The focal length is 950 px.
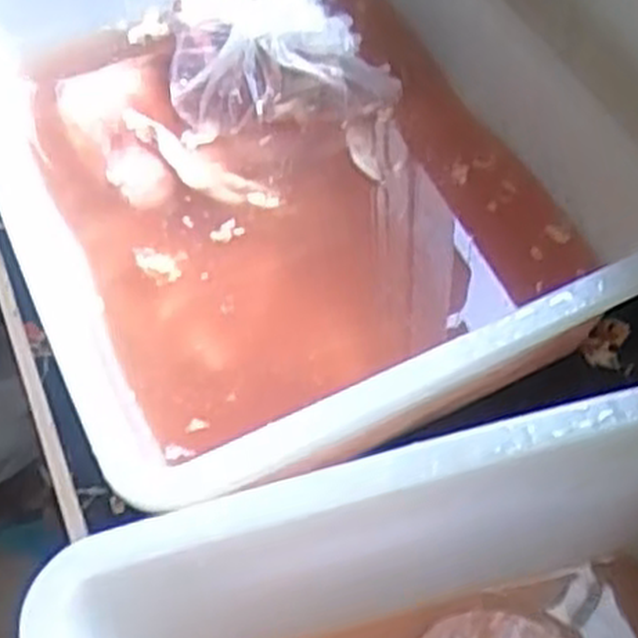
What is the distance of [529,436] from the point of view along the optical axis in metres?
0.505

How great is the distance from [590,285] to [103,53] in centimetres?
45.1

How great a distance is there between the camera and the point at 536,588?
0.532 m

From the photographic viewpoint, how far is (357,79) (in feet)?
2.313

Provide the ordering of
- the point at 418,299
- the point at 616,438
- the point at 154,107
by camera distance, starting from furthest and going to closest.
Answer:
the point at 154,107 > the point at 418,299 > the point at 616,438

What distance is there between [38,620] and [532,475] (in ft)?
0.888

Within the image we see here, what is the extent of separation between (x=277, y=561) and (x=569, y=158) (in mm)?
329

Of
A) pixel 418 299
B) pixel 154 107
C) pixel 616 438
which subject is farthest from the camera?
pixel 154 107

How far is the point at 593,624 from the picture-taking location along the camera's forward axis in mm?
527

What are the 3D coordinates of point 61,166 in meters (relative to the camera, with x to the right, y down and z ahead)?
(-0.200, -0.119, 0.743)

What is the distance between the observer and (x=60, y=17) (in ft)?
2.605

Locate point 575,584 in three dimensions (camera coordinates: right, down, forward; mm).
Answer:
(141, 146, 526)

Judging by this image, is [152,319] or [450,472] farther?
[152,319]

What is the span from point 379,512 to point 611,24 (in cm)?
33.2

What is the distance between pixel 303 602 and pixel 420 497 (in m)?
0.091

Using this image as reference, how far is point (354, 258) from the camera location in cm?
67.5

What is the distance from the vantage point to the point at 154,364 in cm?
64.7

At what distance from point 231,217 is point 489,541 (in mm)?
306

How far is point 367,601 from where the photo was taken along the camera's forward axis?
54.1 centimetres

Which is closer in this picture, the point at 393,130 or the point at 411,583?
the point at 411,583

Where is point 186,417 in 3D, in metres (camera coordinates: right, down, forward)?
(-0.085, 0.063, 0.620)

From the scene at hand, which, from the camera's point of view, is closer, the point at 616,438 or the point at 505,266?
the point at 616,438

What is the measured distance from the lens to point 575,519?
20.30 inches
